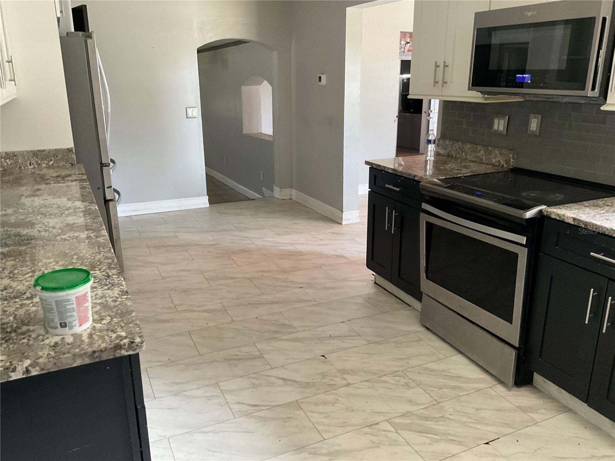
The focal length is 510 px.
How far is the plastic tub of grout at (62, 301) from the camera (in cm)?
130.4
